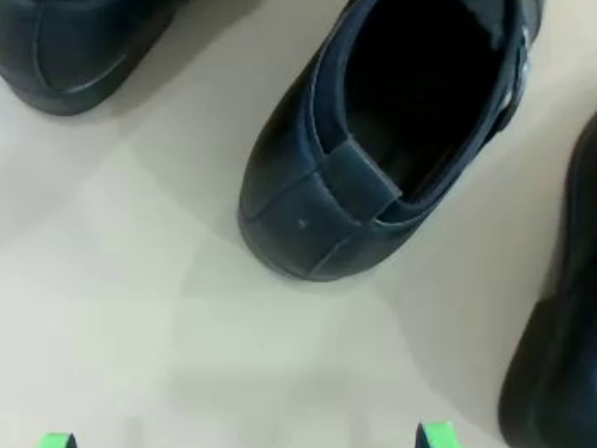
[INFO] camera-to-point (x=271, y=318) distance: 26.4 cm
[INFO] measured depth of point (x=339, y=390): 26.5 cm
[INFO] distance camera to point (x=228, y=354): 25.7 cm
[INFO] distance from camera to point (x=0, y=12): 19.1 cm
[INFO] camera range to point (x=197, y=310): 25.7 cm
